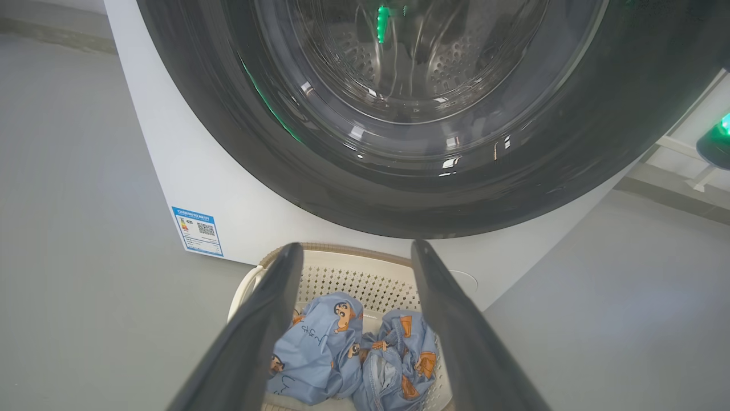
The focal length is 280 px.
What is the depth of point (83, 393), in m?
0.335
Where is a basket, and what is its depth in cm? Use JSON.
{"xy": [363, 273], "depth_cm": 47.0}
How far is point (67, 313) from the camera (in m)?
0.395
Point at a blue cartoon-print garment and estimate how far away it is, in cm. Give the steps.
Location: (399, 377)
Endpoints: (366, 359), (435, 365)
Apparent size = √((435 - 366)² + (365 - 359)²) = 69 px
Physical size ≈ 9.4 cm
Depth = focal length × physical size / apparent size = 280 × 9.4 / 69 = 38.1 cm
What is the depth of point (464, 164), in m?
0.323
